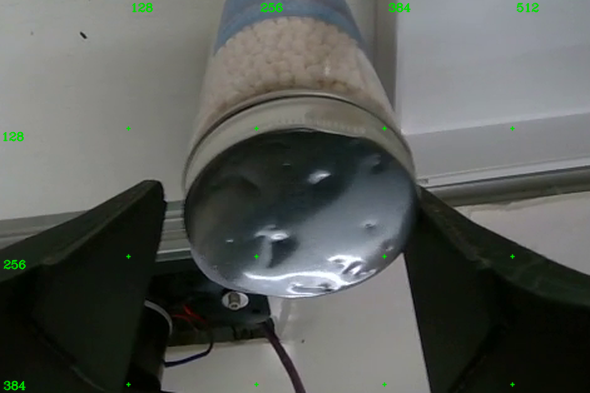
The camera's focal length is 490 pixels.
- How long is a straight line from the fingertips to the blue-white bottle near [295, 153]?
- 1.8in from the fingertips.
